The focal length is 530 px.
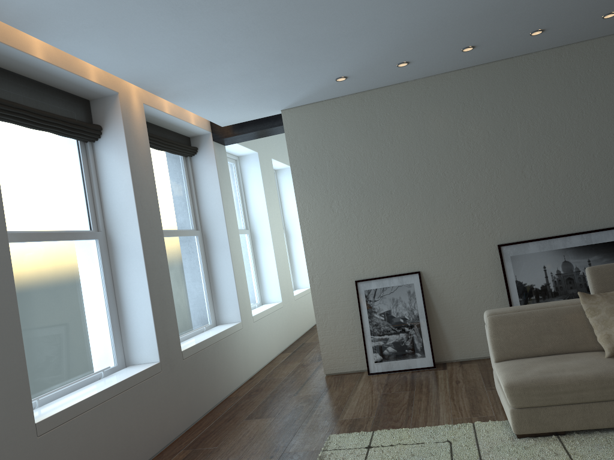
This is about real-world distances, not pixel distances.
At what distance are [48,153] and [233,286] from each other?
9.35ft

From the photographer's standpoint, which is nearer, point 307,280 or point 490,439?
point 490,439

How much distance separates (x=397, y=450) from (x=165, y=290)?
7.98 feet

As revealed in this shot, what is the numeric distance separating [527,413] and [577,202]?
2743 mm

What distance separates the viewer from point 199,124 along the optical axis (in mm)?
6164

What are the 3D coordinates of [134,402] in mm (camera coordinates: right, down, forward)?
(-1309, 1309, 4024)

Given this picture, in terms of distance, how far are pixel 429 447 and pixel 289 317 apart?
503 centimetres

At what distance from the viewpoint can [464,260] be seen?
5.52 meters

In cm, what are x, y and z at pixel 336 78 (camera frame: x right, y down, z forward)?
(28, -147, 515)

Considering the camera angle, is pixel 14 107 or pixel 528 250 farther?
pixel 528 250

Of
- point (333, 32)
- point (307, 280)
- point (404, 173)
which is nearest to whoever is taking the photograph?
point (333, 32)

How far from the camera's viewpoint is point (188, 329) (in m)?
5.77

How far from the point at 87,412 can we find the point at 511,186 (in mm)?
4337

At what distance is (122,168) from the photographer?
179 inches

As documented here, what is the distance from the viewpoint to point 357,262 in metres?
5.78

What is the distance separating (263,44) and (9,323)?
2.57 m

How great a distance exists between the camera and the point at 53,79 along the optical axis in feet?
13.2

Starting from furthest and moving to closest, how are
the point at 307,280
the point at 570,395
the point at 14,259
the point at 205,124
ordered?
the point at 307,280 → the point at 205,124 → the point at 14,259 → the point at 570,395

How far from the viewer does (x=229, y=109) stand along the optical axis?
18.3ft

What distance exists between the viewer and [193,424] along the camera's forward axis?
4.87m

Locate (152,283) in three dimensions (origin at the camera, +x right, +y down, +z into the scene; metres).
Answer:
(-1.33, 0.46, 4.57)

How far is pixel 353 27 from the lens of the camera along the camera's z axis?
157 inches

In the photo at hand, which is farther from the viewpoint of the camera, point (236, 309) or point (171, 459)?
point (236, 309)
